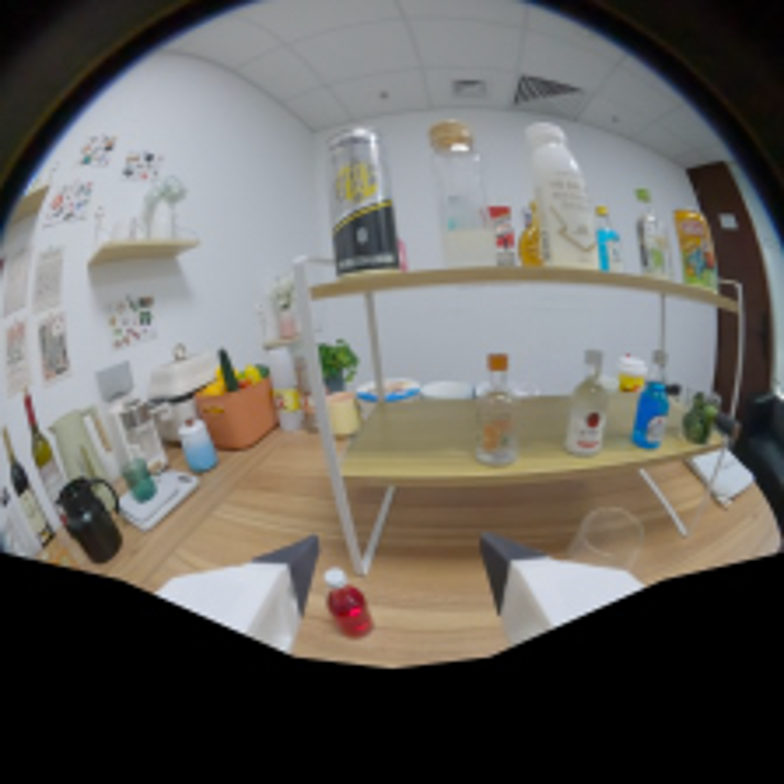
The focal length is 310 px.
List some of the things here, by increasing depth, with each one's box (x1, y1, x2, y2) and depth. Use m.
white bottle: [525, 122, 598, 270]; 0.182 m
clear glass cup: [567, 508, 644, 570]; 0.205 m
black and silver can: [329, 126, 399, 276]; 0.206 m
glass bottle: [430, 119, 497, 266]; 0.209 m
red liquid bottle: [326, 567, 374, 637]; 0.225 m
glass bottle: [567, 350, 609, 455]; 0.230 m
glass bottle: [476, 354, 518, 466]; 0.244 m
glass bottle: [595, 206, 623, 273]; 0.264 m
glass bottle: [518, 200, 542, 266]; 0.296 m
two-tier shelf rack: [294, 256, 746, 574]; 0.322 m
blue bottle: [178, 420, 217, 472]; 0.579 m
orange basket: [196, 378, 276, 452]; 0.662 m
white bottle: [270, 346, 304, 430]; 0.734 m
green potted plant: [318, 340, 360, 392]; 1.470 m

